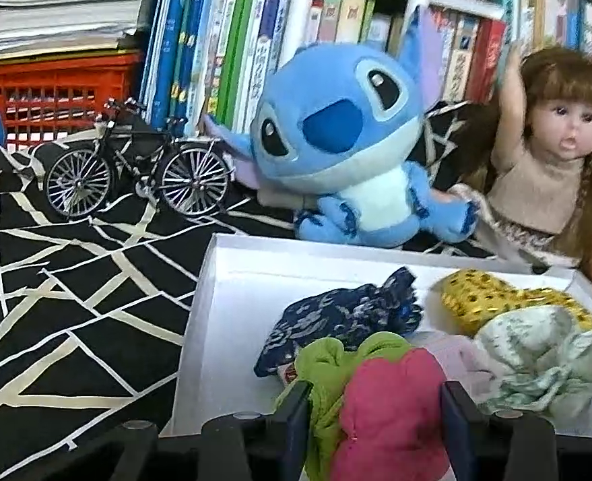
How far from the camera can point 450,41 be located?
485 millimetres

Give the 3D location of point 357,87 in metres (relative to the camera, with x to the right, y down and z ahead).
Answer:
(0.043, -0.115, 0.364)

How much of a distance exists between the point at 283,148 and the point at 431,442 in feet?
0.98

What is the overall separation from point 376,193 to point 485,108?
0.16 metres

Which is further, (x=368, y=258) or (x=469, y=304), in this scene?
(x=368, y=258)

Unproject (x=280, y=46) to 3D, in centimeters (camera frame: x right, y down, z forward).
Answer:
(-1.9, -18.1, 44.8)

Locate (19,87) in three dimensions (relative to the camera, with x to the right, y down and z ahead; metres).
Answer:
(-0.270, -0.147, 0.416)

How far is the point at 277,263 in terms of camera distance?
0.35m

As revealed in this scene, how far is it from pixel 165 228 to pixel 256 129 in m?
0.11

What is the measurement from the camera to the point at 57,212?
1.368 ft

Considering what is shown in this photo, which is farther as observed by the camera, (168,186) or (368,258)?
(168,186)

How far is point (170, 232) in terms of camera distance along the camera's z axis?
41.8 centimetres

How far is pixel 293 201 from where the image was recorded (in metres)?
0.47

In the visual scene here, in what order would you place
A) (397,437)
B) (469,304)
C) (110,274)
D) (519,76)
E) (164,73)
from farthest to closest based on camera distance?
(164,73), (519,76), (110,274), (469,304), (397,437)

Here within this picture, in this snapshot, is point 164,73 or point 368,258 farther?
point 164,73

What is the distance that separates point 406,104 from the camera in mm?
384

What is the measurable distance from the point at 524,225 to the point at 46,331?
408 mm

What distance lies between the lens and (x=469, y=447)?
0.09m

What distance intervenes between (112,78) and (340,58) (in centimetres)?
20.6

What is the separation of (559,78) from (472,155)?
0.416ft

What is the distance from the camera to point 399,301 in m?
0.26

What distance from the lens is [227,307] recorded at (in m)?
0.32

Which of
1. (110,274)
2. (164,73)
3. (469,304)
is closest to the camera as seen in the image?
(469,304)
